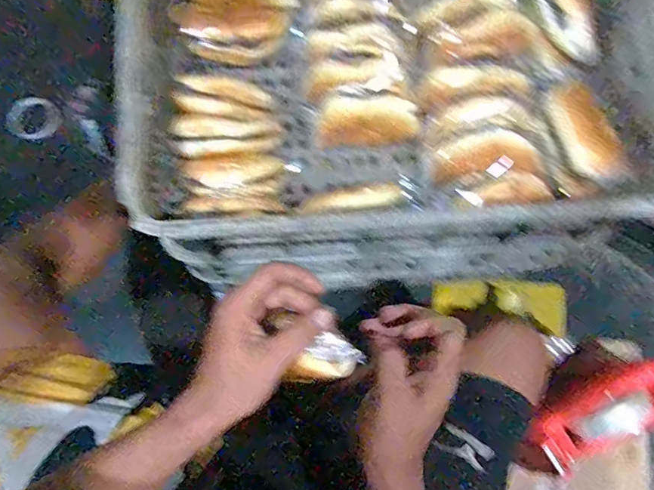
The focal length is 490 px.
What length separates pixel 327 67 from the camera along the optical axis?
64.7 centimetres

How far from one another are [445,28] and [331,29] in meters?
0.15

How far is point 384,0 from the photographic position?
2.161 ft

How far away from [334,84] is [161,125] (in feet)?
0.72

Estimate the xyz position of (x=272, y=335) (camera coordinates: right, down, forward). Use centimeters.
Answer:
(-4.1, 6.7, 35.4)

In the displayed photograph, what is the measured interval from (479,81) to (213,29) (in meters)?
0.35

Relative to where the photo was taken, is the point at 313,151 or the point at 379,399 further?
the point at 313,151

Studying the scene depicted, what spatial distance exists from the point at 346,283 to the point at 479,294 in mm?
261

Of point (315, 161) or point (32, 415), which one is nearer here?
point (32, 415)

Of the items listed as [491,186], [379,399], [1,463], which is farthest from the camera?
[491,186]

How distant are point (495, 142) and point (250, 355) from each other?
0.42 m

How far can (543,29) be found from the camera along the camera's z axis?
677 millimetres

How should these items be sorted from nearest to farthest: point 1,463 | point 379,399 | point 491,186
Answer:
point 379,399
point 1,463
point 491,186

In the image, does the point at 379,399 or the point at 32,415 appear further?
the point at 32,415

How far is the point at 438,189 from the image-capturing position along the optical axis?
2.116 feet

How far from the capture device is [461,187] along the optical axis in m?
0.63

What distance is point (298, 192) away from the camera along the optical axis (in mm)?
650

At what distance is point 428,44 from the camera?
667 mm

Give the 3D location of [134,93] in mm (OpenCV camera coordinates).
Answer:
(-218, -169, 558)

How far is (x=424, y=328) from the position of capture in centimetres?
36.0

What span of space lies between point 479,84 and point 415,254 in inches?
8.95

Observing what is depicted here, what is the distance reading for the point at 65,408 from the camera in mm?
481

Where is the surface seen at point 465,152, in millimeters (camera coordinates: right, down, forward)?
(173, -114, 628)
